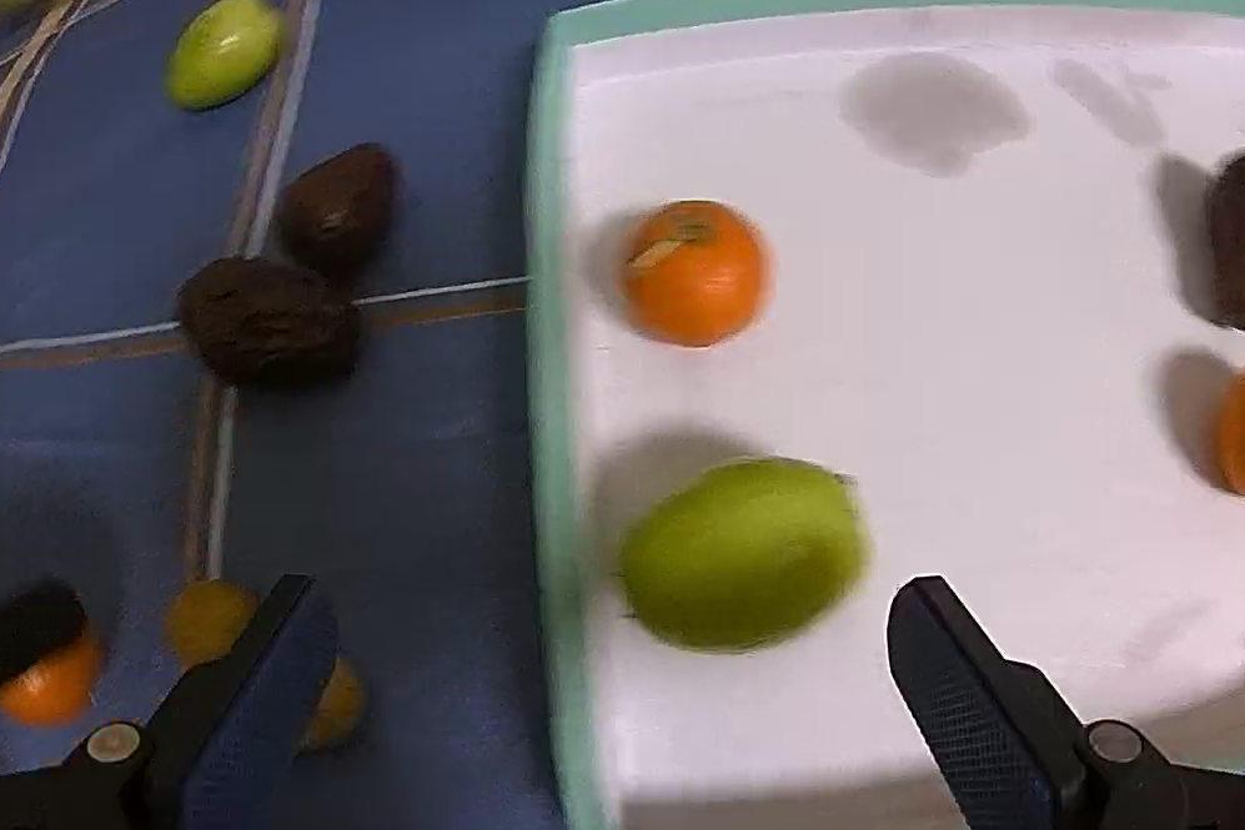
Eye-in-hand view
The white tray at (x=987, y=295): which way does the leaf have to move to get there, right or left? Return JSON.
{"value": "right"}
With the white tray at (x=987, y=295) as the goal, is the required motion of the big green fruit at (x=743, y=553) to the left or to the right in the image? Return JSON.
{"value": "right"}
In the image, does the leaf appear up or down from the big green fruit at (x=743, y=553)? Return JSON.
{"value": "up"}
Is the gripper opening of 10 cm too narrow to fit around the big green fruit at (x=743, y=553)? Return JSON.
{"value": false}
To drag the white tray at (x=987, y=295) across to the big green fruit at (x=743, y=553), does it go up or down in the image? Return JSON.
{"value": "down"}
